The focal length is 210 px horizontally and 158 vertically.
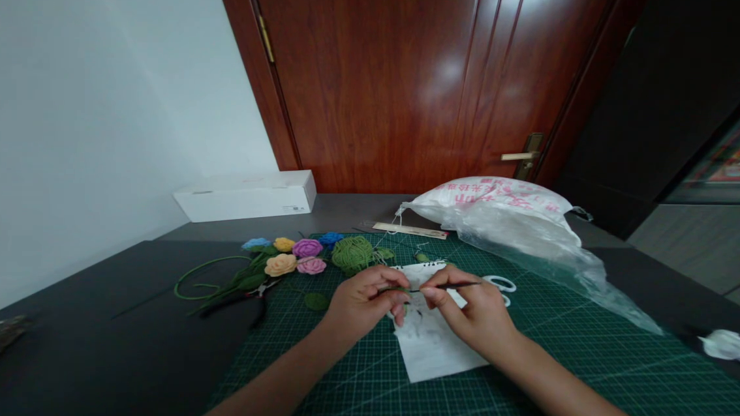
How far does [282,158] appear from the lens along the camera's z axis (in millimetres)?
824

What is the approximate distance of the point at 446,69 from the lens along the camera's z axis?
1.946ft

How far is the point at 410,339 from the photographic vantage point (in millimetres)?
282

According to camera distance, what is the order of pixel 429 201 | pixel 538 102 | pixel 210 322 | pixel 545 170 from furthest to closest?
pixel 545 170
pixel 538 102
pixel 429 201
pixel 210 322

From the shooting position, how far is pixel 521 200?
1.251 ft

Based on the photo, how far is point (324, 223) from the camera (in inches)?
25.45

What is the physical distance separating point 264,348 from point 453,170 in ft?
2.675

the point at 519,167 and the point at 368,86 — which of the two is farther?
the point at 519,167

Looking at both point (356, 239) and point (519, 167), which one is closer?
point (356, 239)

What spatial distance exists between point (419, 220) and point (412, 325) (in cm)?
33.5

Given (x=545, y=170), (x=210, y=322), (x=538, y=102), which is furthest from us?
(x=545, y=170)

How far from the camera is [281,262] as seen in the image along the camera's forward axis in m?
0.426

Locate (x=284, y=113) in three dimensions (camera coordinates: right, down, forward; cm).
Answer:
(-29.1, -42.7, 72.9)

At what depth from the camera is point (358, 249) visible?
40.1 centimetres

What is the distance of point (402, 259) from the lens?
0.444m

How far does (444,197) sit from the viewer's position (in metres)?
0.467

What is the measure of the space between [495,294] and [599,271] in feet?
0.570

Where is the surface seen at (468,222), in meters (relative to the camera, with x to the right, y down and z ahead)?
(0.176, 0.035, 0.355)

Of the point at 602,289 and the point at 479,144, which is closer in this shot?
the point at 602,289

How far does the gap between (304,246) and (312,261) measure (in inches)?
1.85

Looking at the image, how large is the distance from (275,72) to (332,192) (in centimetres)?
54.4

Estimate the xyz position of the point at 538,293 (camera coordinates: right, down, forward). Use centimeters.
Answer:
(29.4, 19.9, 33.9)

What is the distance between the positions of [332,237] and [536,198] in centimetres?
45.4
